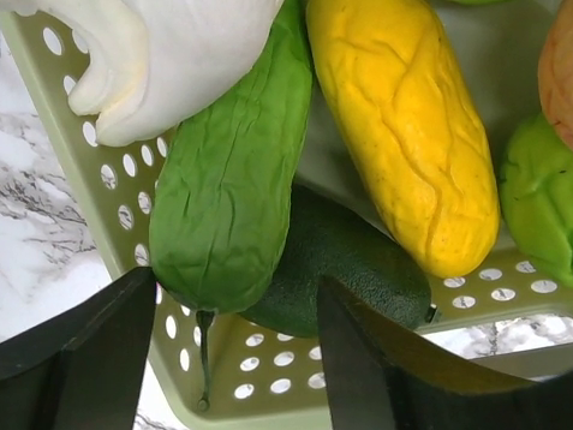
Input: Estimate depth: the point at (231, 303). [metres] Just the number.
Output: 0.137
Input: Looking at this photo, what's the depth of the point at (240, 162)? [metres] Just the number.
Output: 0.140
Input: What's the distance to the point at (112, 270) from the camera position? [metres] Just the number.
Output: 0.149
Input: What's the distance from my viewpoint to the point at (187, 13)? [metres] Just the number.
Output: 0.100
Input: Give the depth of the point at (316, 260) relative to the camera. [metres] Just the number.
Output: 0.169
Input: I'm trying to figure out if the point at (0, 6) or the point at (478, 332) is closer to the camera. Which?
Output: point at (0, 6)
